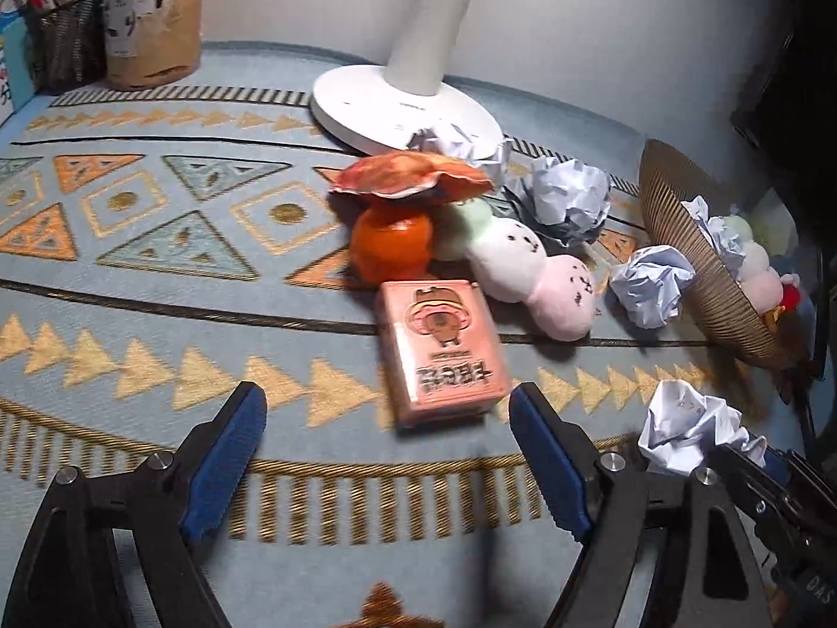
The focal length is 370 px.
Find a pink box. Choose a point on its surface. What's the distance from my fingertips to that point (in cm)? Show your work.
Where the fingertips would meet: at (385, 384), depth: about 13.1 cm
Pink box: at (440, 347), depth: about 13.8 cm
Ahead = object depth - fingertip depth = 13.8 - 13.1 = 0.7 cm
Right of the fingertips: about 2.1 cm
Down from the fingertips: about -1.3 cm
Distance = sqrt(ahead^2 + right^2 + down^2) = sqrt(0.7^2 + 2.1^2 + (-1.3)^2) = 2.6 cm
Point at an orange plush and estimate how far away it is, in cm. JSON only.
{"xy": [411, 178], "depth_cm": 14.0}
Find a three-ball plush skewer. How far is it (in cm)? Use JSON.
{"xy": [514, 261], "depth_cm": 16.7}
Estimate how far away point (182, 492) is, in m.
0.062
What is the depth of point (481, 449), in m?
0.138
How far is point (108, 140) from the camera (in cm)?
18.9
